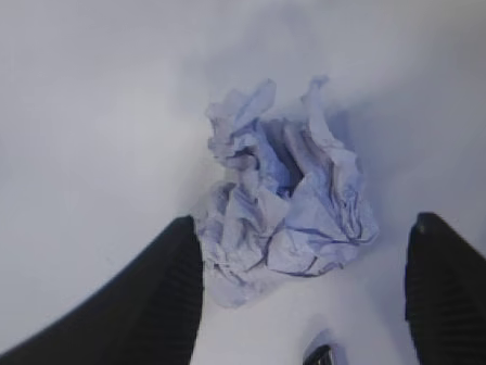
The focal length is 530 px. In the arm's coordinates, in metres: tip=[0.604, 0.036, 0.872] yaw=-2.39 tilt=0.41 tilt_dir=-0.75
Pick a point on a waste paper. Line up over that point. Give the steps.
Waste paper: pixel (282, 193)
Where the gripper would land: (301, 199)
Error right in the image ~ -0.006 m
Error up in the image ~ 0.001 m
Image right, in the arm's axes = (cos(yaw), sin(yaw)) = (cos(-2.39), sin(-2.39)) = (-0.731, -0.683)
Image up, in the arm's axes = (-sin(yaw), cos(yaw)) = (0.683, -0.731)
Move = error right * image right + error up * image up = -0.006 * (-0.731, -0.683) + 0.001 * (0.683, -0.731) = (0.005, 0.003) m
New position = tip + move = (0.604, 0.036) + (0.005, 0.003) = (0.609, 0.039) m
Length of the move = sqrt(0.005**2 + 0.003**2) = 0.006 m
Already lined up (within 0.02 m)? 0.006 < 0.02, so yes
